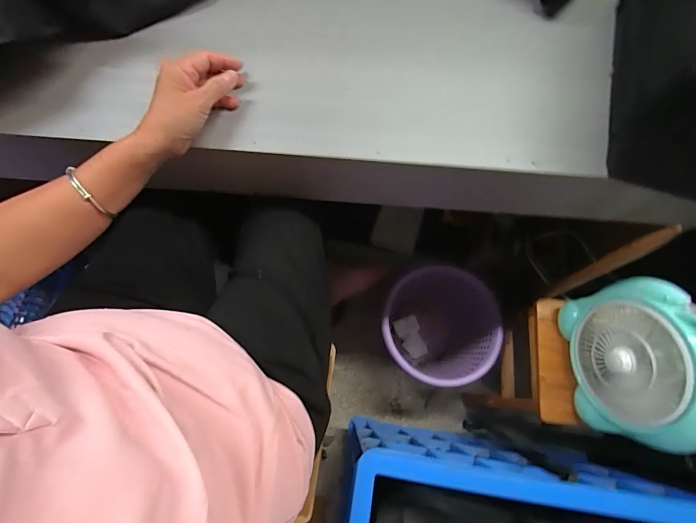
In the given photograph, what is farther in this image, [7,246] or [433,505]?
[433,505]

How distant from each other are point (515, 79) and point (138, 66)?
49.4 cm

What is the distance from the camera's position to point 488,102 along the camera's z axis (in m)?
0.476

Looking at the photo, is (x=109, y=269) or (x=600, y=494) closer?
(x=600, y=494)

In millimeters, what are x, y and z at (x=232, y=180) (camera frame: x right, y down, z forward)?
(-162, -114, 515)

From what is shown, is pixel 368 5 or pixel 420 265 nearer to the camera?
pixel 368 5

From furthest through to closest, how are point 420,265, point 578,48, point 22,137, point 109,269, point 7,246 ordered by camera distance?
point 420,265, point 109,269, point 578,48, point 22,137, point 7,246

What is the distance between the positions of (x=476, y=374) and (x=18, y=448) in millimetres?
797

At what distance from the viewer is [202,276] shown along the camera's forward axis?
24.04 inches

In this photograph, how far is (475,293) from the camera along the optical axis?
3.021 ft

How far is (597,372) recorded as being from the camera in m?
0.611

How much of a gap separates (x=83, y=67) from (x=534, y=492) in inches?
31.89

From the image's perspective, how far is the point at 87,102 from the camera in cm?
46.2

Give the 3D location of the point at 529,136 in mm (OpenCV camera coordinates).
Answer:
(229, -158, 463)

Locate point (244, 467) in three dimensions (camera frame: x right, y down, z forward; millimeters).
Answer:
(-87, 174, 308)

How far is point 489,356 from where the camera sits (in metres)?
0.833

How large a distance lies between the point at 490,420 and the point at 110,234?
102.6cm

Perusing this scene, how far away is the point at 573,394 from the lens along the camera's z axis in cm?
66.4

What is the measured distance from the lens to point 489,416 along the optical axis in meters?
1.044

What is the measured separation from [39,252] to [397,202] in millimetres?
429

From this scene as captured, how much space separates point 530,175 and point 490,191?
5.3 cm

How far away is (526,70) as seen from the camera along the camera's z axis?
19.18 inches

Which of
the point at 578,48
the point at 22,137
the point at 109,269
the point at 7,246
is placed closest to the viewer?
the point at 7,246
